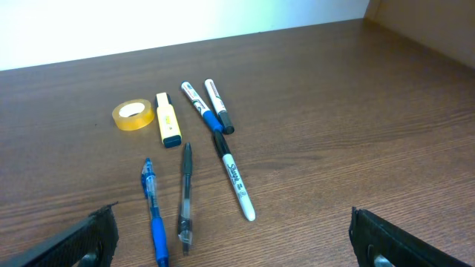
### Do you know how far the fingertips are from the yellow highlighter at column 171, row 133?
roughly 245 millimetres

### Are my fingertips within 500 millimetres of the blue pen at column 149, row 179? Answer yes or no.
yes

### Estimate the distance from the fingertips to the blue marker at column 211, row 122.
roughly 251 millimetres

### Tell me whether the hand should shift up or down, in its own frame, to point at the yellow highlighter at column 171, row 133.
down

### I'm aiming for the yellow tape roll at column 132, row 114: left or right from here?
left

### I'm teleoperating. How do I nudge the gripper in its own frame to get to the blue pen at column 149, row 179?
99 millimetres to the left, 92 millimetres down, 156 millimetres forward

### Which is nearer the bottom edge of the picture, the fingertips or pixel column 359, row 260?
pixel column 359, row 260

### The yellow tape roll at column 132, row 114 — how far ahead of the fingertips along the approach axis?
roughly 267 millimetres

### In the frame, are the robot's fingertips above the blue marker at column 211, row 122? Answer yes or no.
no

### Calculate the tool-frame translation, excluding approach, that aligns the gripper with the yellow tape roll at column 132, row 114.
156 millimetres to the left, 54 millimetres down

